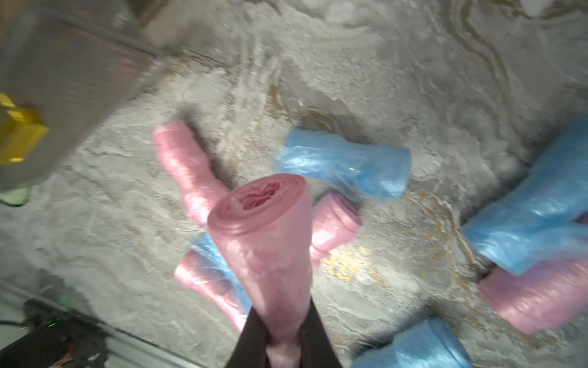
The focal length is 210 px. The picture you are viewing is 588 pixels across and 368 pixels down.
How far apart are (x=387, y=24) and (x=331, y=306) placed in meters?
0.248

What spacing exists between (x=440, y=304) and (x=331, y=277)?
0.098 m

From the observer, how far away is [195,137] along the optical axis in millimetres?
231

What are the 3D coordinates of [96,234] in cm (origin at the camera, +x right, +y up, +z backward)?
(-27.8, -7.5, -30.3)

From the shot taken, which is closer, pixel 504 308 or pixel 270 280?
pixel 270 280

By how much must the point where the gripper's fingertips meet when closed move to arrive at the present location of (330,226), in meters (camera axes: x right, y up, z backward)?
(0.037, 0.016, -0.074)

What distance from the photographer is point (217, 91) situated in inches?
8.48

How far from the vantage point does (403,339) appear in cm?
18.1

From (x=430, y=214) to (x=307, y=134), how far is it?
4.92 inches

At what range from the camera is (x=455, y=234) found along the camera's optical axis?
0.175m

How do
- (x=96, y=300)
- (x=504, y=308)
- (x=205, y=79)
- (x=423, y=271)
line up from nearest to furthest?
(x=504, y=308) → (x=423, y=271) → (x=205, y=79) → (x=96, y=300)

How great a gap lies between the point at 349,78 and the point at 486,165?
127 mm

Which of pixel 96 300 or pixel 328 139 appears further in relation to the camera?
pixel 96 300

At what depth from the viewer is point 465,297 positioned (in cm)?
18.0

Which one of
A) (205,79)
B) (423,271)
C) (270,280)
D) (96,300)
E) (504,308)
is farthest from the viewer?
(96,300)

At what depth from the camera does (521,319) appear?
0.473 feet

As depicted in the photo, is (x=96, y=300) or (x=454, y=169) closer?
(x=454, y=169)

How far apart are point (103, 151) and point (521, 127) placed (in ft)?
1.425

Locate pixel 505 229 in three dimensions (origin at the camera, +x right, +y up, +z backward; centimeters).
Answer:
(14.7, -3.1, -13.7)

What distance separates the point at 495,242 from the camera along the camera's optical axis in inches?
5.49

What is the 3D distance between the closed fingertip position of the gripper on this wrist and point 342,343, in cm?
17.7

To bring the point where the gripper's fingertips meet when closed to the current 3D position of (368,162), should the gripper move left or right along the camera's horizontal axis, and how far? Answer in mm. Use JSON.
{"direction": "right", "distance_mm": 62}

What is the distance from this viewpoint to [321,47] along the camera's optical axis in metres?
0.182

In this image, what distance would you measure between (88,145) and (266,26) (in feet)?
0.921

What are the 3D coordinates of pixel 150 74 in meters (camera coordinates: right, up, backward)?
(-0.153, 0.113, -0.235)

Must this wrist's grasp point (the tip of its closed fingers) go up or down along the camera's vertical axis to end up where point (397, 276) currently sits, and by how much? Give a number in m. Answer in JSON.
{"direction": "down", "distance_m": 0.033}

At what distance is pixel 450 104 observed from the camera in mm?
163
